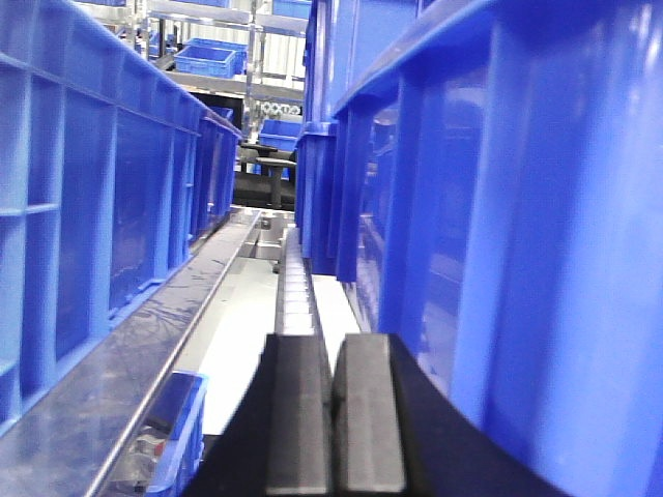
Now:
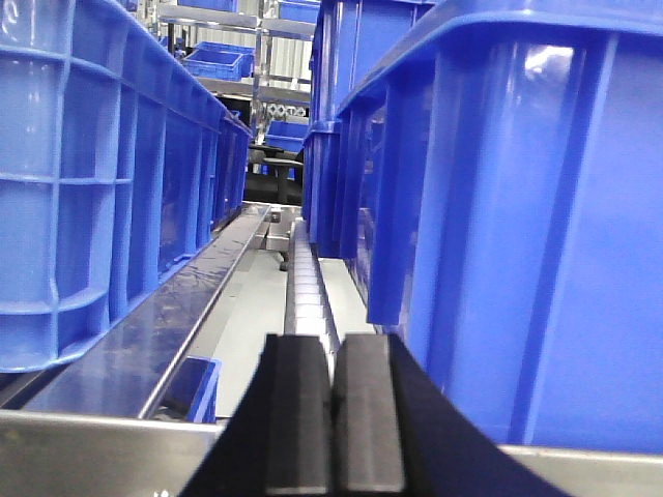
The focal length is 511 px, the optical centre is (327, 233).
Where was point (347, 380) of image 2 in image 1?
on the gripper
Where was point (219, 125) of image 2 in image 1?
[198, 126]
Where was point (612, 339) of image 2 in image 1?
out of view
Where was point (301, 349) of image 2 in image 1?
on the gripper
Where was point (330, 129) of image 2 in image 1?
[325, 131]
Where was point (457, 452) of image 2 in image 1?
on the gripper
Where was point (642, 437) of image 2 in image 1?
out of view
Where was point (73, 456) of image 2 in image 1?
out of view
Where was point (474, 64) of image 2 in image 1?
[560, 42]
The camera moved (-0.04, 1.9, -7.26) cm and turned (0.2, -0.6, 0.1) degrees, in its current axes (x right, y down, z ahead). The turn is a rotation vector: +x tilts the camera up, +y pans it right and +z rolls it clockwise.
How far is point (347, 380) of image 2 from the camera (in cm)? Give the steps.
Match in image 1: it moves with the camera, so can't triangulate
Estimated depth ≈ 9.5 cm
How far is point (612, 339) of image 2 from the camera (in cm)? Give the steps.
Match in image 1: out of view, so can't triangulate
Estimated depth ≈ 19.5 cm
